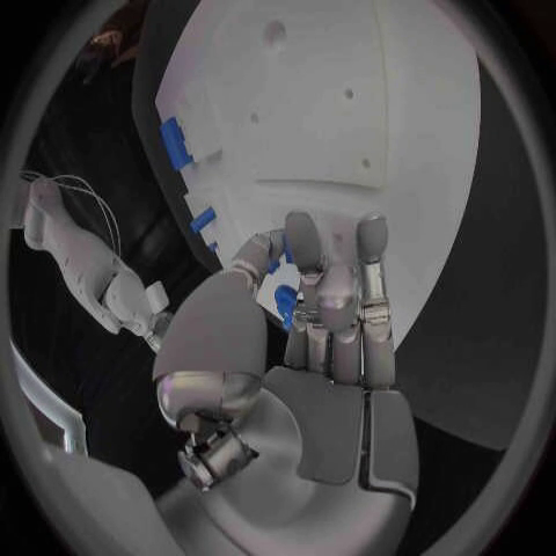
(1) camera to the spot at <309, 198> longer than camera to the board seen at <348, 116>?
Solution: yes
(2) camera to the spot at <309, 147> longer than camera to the spot at <163, 150>?
Solution: no
(3) camera to the spot at <291, 105> longer than camera to the spot at <352, 249>?
Solution: no
